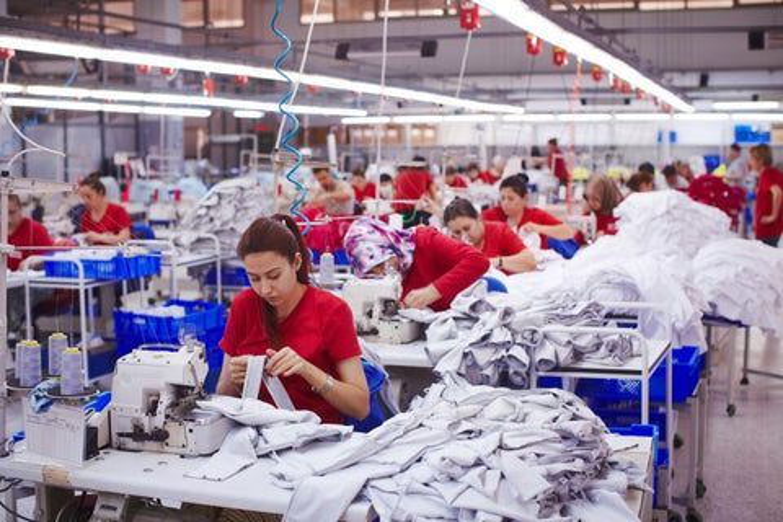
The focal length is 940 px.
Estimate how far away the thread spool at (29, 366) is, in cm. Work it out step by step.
Edge pixels: (28, 340), (28, 387)
Physical size: about 12.7 cm
Size in pixels = 387 - 340 = 47 px
Distance = focal length * physical size / size in pixels = 940 * 12.7 / 47 = 254.0 cm
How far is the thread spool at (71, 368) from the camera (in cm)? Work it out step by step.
Edge pixels: (73, 347), (72, 395)
Physical size: about 12.1 cm
Size in pixels = sqrt((73 - 72)^2 + (395 - 347)^2) = 48 px
Distance = focal length * physical size / size in pixels = 940 * 12.1 / 48 = 237.0 cm
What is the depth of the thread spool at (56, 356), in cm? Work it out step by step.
Edge pixels: (58, 332), (58, 376)
Physical size: about 11.9 cm
Size in pixels = 376 - 332 = 44 px
Distance = focal length * physical size / size in pixels = 940 * 11.9 / 44 = 254.2 cm
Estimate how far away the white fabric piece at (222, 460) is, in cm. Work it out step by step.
Edge pixels: (196, 479), (252, 427)
Physical size: about 19.4 cm
Size in pixels = sqrt((252 - 196)^2 + (479 - 427)^2) = 76 px
Distance = focal length * physical size / size in pixels = 940 * 19.4 / 76 = 239.9 cm
